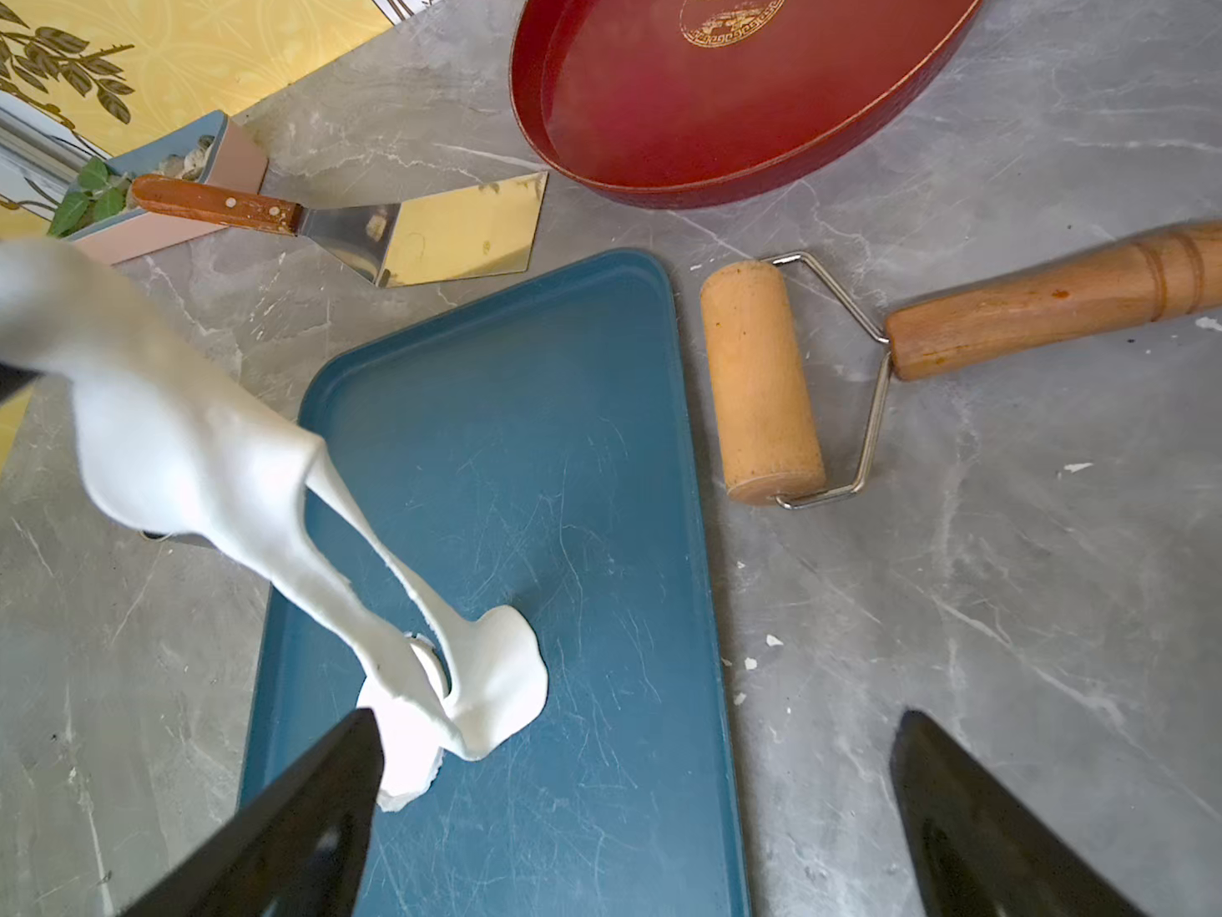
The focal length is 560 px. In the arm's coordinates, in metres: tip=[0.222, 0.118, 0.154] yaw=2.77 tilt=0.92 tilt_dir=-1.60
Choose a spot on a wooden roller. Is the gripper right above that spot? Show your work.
Wooden roller: at (1179, 271)
Going straight down, the gripper lands at: (782, 699)
Offset right in the image ≈ 0.149 m
Offset up in the image ≈ 0.128 m
Image right, in the arm's axes = (cos(yaw), sin(yaw)) = (cos(2.77), sin(2.77)) = (-0.932, 0.363)
Image up, in the arm's axes = (-sin(yaw), cos(yaw)) = (-0.363, -0.932)
Move = offset right × image right + offset up × image up = 0.149 × (-0.932, 0.363) + 0.128 × (-0.363, -0.932) = (-0.185, -0.065) m
New position = tip + move = (0.222, 0.118) + (-0.185, -0.065) = (0.037, 0.053) m
Distance to move = √((-0.185)² + (-0.065)²) = 0.196 m
Lined up (within 0.02 m)? 0.196 ≥ 0.02, so no
